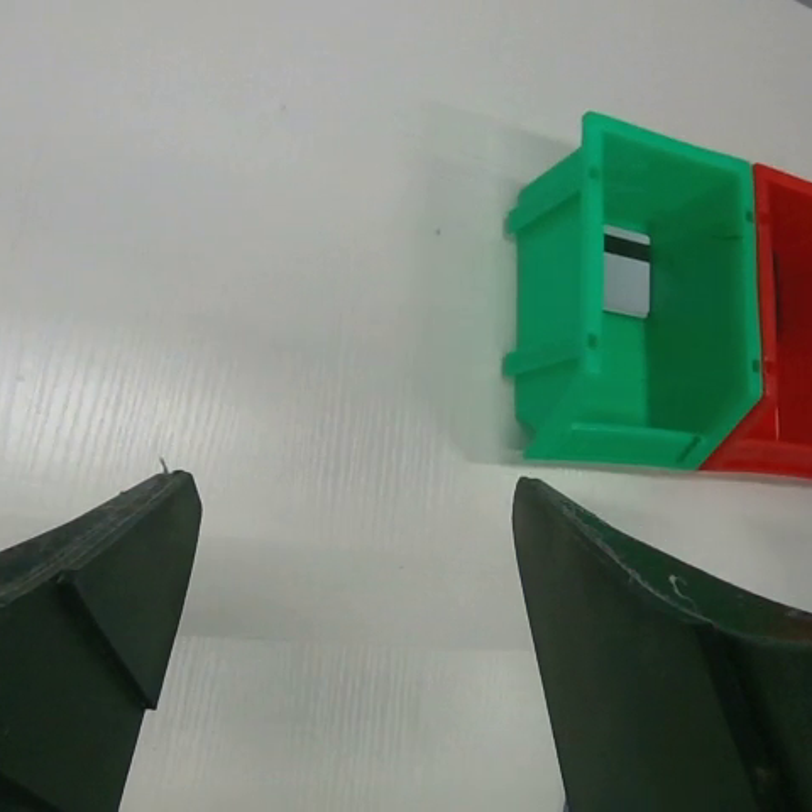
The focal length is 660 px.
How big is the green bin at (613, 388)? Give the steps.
True span ≈ 18.6 cm
Edges: (631, 464), (639, 128)
Span in the image = √((639 - 631)² + (464 - 128)²) = 336 px
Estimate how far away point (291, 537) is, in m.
0.34
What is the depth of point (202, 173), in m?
0.34
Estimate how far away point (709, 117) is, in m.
0.49
